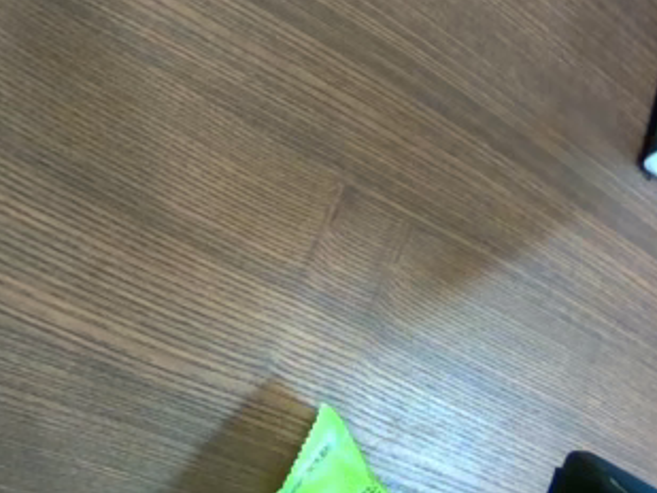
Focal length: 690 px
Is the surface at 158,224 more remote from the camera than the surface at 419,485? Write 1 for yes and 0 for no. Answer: 0
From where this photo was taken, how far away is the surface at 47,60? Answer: ~21.8 cm
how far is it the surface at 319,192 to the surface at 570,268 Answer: ~14.6 cm
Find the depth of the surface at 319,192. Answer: ~27.7 cm
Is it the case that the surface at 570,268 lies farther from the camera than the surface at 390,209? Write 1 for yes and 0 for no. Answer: 1
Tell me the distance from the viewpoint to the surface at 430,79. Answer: ~30.5 cm
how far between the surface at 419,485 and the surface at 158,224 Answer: ~16.5 cm
